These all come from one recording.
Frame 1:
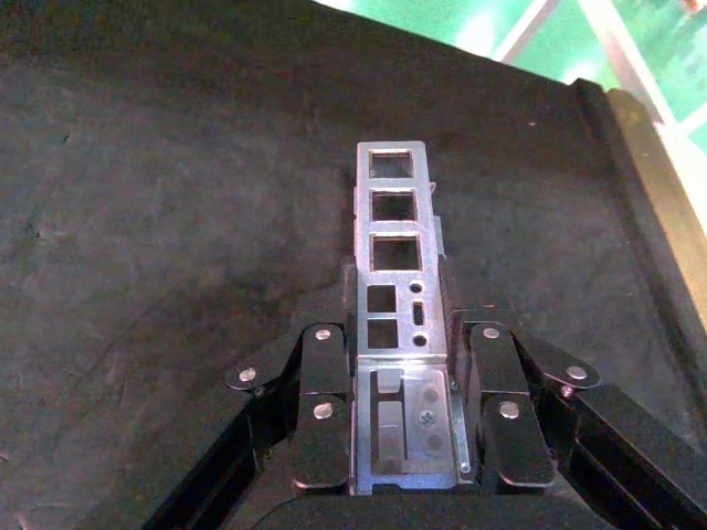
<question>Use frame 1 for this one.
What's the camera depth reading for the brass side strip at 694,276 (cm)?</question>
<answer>30.6 cm.</answer>
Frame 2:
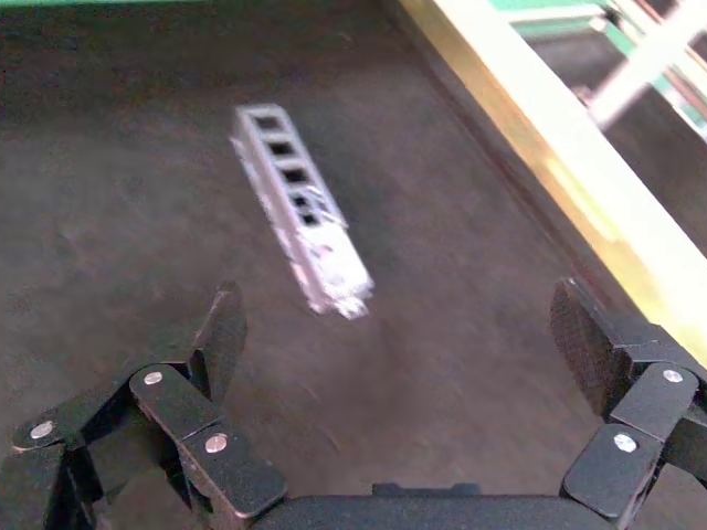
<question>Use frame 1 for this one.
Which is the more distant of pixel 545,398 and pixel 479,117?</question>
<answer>Pixel 479,117.</answer>
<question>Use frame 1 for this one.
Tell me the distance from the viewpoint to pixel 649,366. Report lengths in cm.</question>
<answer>25.6 cm.</answer>
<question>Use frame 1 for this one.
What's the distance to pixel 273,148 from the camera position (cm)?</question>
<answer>22.1 cm.</answer>
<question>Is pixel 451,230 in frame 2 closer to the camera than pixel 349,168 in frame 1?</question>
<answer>No.</answer>
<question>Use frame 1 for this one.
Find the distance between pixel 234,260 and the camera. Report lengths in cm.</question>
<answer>19.0 cm.</answer>
